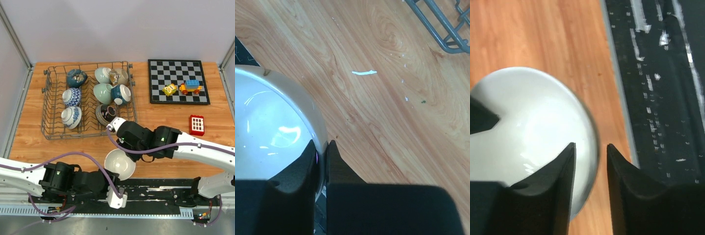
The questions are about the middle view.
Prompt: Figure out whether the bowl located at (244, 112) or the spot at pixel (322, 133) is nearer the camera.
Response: The spot at pixel (322, 133)

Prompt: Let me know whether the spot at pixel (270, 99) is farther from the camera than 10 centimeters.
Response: Yes

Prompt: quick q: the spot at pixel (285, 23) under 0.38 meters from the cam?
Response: Yes

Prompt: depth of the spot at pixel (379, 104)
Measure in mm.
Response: About 309 millimeters

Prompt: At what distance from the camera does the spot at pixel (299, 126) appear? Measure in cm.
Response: About 17.1 centimeters

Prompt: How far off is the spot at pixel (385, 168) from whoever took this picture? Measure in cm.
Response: About 33.8 centimeters

